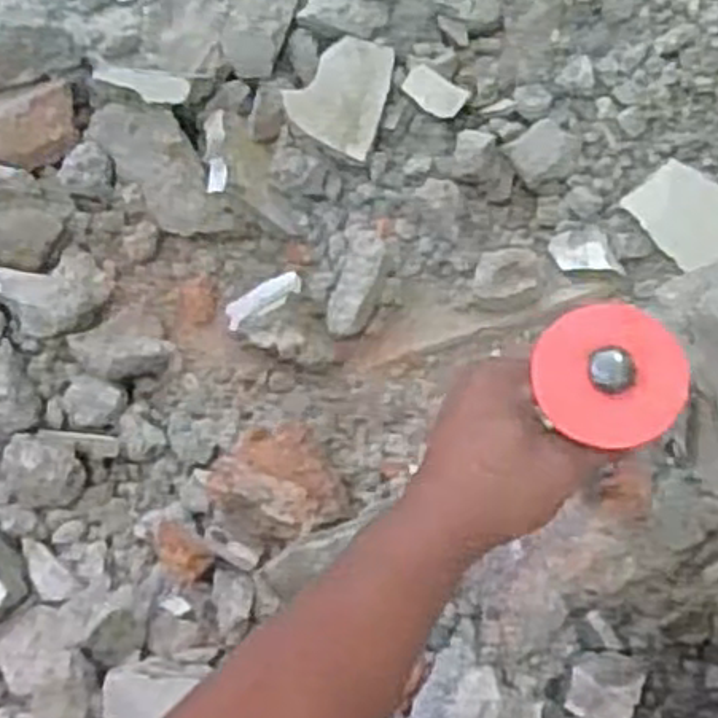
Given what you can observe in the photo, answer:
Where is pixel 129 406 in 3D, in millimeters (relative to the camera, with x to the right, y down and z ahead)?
(-177, 36, 811)

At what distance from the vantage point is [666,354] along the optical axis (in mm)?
510

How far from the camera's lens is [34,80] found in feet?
2.92

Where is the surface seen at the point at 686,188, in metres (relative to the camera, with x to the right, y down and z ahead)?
(0.276, -0.143, 0.826)

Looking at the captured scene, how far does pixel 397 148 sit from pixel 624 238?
0.695ft

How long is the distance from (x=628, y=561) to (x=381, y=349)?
0.27 metres

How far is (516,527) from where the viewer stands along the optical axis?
494mm

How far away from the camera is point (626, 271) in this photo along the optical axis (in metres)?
0.84

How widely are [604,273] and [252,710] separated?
568 mm

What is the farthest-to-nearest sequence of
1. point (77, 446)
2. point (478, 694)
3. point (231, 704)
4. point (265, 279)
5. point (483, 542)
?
point (265, 279) → point (77, 446) → point (478, 694) → point (483, 542) → point (231, 704)

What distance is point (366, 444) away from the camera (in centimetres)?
80.6

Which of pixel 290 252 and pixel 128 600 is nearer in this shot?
pixel 128 600

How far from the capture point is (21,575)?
75.6 cm

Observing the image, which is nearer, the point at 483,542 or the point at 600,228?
the point at 483,542

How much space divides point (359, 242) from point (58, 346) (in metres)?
0.26

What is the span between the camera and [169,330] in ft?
2.86

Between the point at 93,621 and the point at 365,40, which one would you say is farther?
the point at 365,40

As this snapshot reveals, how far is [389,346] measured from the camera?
0.85 metres

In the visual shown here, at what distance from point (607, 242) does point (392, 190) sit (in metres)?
0.19

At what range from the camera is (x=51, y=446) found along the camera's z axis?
774 mm

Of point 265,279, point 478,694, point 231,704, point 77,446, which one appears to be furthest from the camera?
point 265,279

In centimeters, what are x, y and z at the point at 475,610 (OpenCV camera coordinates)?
(8.2, 17.5, 72.5)

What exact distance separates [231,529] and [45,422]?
202 millimetres
